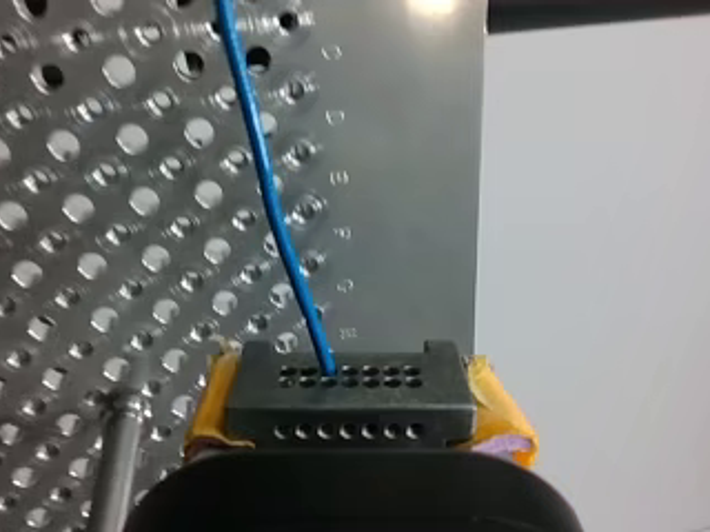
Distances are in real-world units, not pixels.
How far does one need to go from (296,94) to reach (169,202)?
5.3 cm

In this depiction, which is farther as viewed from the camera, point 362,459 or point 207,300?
point 207,300

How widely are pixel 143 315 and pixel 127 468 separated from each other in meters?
0.050

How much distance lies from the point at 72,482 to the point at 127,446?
0.151ft

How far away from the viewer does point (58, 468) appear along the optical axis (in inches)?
9.52

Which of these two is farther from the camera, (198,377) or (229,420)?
(198,377)

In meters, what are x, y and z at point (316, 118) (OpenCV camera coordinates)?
(-0.012, -0.047, 0.212)

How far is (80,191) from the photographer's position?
0.206 m

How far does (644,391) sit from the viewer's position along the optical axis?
92.3 centimetres

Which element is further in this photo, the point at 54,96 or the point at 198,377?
the point at 198,377

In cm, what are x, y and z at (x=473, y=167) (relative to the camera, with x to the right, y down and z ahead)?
(4.0, -3.4, 22.9)

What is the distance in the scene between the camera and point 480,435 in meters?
0.113

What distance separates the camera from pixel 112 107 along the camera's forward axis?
0.651ft

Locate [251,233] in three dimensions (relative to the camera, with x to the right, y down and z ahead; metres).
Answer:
(-0.034, -0.011, 0.222)

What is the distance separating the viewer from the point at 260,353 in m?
0.127

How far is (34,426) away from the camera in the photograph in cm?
23.4

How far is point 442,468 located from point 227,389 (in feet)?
0.173

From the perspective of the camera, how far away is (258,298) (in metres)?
0.232

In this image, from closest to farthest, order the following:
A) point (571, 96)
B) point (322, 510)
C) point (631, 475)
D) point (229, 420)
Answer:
1. point (322, 510)
2. point (229, 420)
3. point (571, 96)
4. point (631, 475)

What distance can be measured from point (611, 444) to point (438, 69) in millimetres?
968

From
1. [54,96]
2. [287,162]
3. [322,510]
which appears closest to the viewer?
[322,510]

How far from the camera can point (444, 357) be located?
0.124 meters
